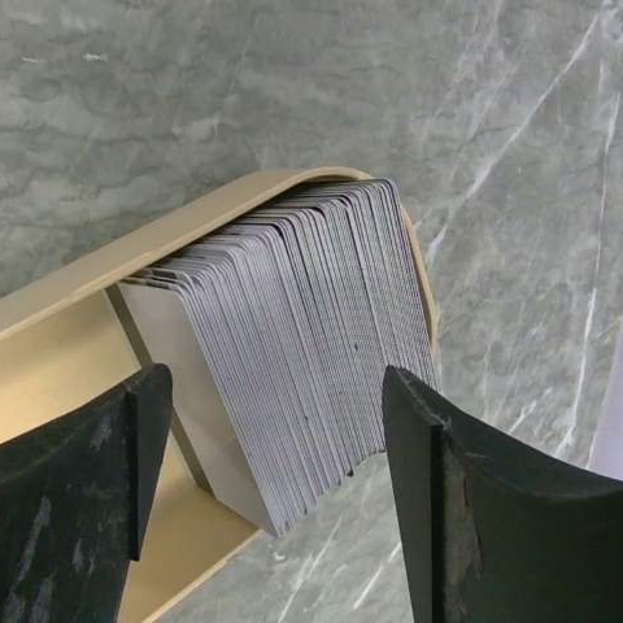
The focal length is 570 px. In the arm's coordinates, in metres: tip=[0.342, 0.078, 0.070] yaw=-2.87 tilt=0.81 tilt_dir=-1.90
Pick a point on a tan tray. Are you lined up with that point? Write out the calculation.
Tan tray: at (36, 353)
Going straight down, the gripper lands at: (262, 371)
Offset right in the picture ≈ -0.051 m
Offset up in the picture ≈ -0.002 m
Picture right, in the arm's axes = (cos(yaw), sin(yaw)) = (cos(-2.87), sin(-2.87)) = (-0.963, -0.268)
Picture up, in the arm's axes = (-sin(yaw), cos(yaw)) = (0.268, -0.963)
Move = offset right × picture right + offset up × picture up = -0.051 × (-0.963, -0.268) + (-0.002) × (0.268, -0.963) = (0.049, 0.016) m
Target = tip + move = (0.342, 0.078) + (0.049, 0.016) = (0.391, 0.094) m
Length of the move = √(0.049² + 0.016²) = 0.052 m
Lined up (within 0.02 m)? 0.052 ≥ 0.02, so no
